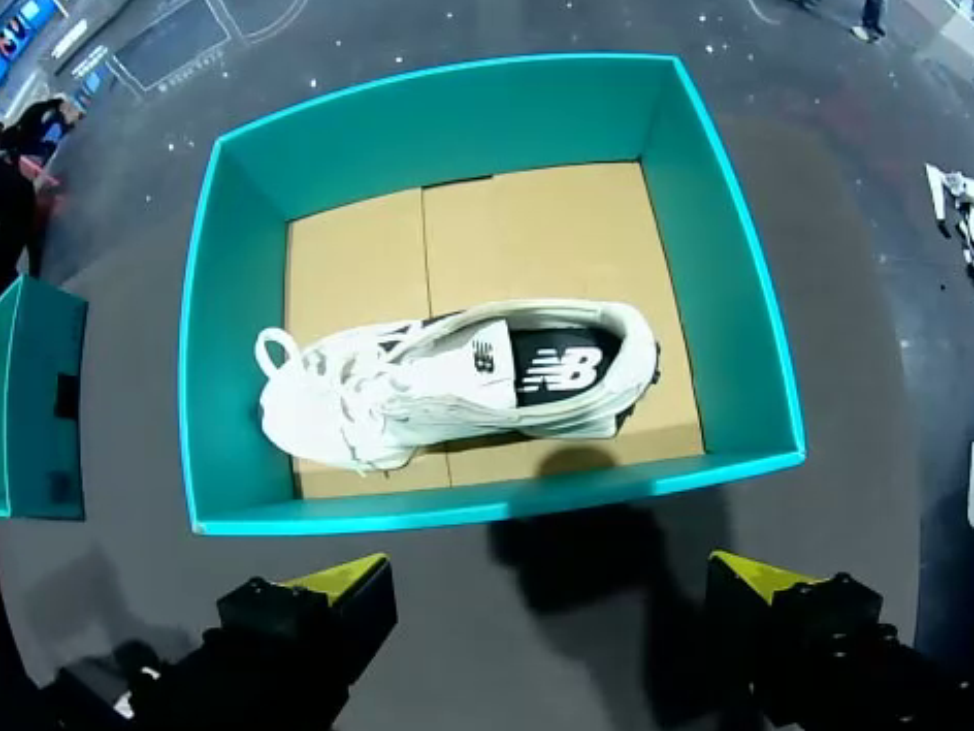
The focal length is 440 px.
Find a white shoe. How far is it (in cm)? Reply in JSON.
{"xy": [459, 376], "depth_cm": 25.0}
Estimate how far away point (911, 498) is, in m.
0.358
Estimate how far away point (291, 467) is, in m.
0.331
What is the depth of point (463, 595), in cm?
33.1
